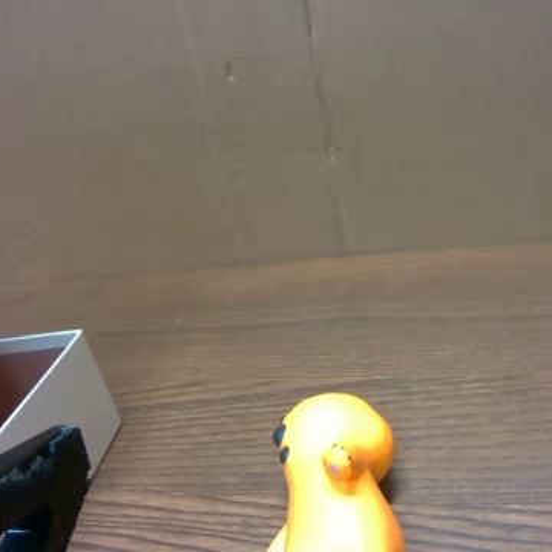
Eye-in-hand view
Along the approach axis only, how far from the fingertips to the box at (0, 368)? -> 24.1 cm
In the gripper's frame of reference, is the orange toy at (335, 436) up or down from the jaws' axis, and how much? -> down by 12.6 cm
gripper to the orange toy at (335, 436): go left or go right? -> right
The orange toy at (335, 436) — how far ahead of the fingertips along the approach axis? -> 14.3 cm
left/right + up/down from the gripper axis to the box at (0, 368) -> left by 24.3 cm / down by 15.2 cm
